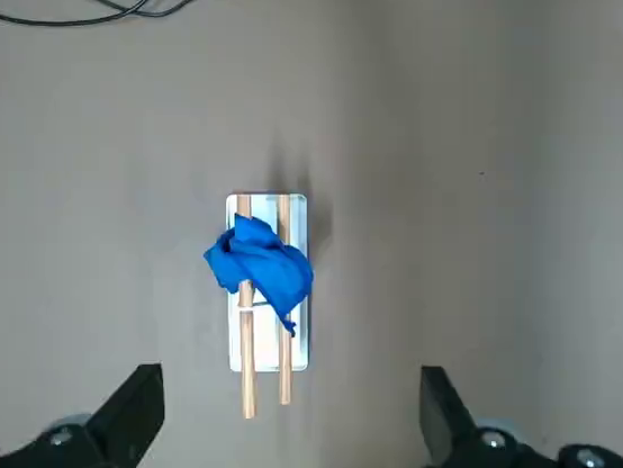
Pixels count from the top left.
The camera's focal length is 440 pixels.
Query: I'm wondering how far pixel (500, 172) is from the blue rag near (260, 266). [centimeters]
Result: 36
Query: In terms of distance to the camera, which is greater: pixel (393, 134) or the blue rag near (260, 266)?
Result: pixel (393, 134)
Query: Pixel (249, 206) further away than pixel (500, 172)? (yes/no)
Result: No
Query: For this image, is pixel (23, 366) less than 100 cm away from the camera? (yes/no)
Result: Yes
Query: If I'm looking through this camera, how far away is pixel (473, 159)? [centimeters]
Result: 59
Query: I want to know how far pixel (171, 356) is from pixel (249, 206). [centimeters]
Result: 28
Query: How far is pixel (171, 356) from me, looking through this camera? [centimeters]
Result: 60
